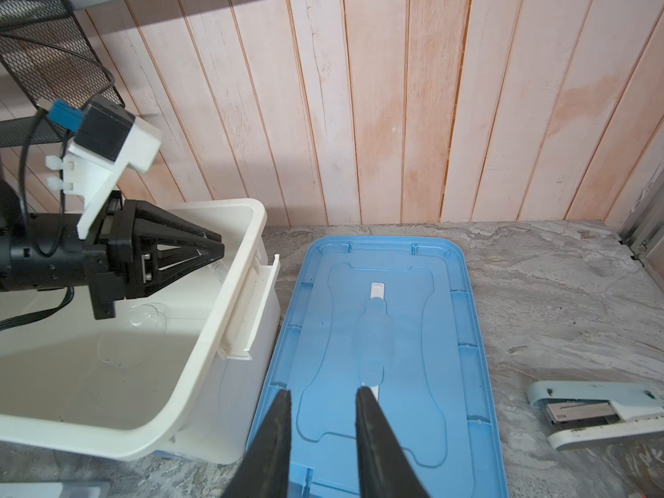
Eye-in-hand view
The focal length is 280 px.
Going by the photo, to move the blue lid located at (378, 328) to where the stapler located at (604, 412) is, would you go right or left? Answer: right
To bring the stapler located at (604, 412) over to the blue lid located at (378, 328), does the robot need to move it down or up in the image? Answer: up
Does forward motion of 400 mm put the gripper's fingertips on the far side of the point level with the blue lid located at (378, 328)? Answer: yes
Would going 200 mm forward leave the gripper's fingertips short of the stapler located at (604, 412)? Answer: no
